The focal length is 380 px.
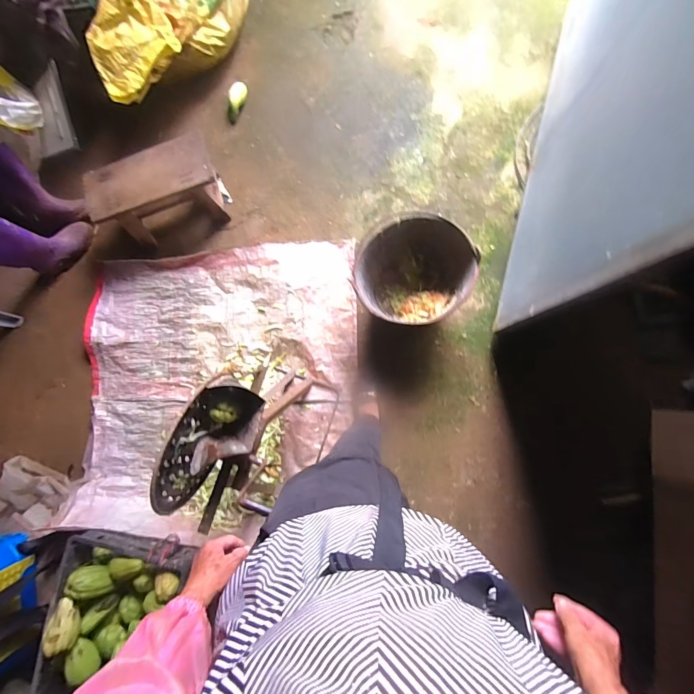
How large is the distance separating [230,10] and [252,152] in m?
0.453

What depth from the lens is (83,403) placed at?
4.809 feet

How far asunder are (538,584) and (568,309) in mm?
879

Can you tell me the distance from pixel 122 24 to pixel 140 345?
0.978m

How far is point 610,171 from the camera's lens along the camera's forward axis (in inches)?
26.56

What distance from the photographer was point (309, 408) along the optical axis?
1285mm

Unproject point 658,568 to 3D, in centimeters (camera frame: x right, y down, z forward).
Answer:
(85.9, 61.1, 105.3)

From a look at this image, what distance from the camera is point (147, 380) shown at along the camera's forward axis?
4.433 ft

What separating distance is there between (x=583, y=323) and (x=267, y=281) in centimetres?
108.6

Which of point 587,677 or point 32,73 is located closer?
point 587,677

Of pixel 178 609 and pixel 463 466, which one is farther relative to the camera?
pixel 463 466

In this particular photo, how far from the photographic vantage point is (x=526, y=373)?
149.4cm

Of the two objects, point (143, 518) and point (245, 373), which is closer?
point (245, 373)

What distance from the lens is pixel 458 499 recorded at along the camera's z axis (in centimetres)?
122.6

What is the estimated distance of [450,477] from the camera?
1244 millimetres

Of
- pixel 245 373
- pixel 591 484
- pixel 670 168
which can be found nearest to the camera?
pixel 670 168

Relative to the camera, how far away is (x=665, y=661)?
1023 mm

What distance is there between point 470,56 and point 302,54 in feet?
1.992

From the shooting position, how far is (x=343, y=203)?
1351mm

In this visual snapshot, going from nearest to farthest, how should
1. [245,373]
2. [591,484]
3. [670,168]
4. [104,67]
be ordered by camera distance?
[670,168], [245,373], [104,67], [591,484]

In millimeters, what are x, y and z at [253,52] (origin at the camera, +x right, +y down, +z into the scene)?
(-351, -1111, 1438)

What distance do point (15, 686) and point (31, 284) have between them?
1266 millimetres

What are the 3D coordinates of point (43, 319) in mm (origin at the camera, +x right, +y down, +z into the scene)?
(-1091, -100, 1371)
